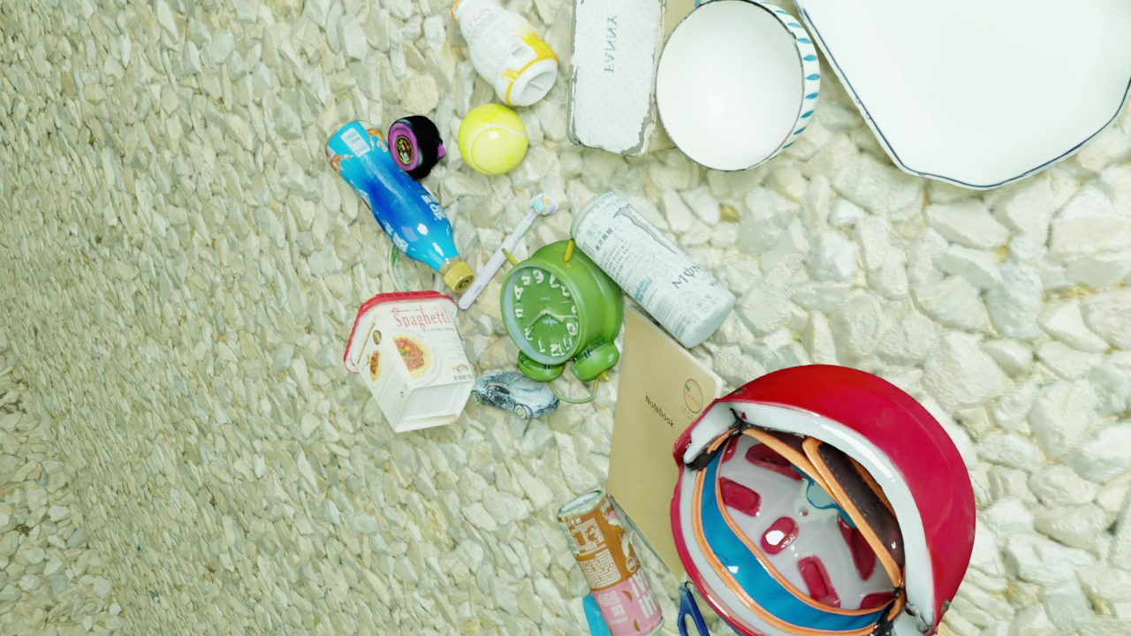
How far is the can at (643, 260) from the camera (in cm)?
68.4
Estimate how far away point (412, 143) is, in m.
0.82
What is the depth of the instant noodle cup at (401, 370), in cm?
87.1
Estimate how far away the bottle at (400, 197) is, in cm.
86.4
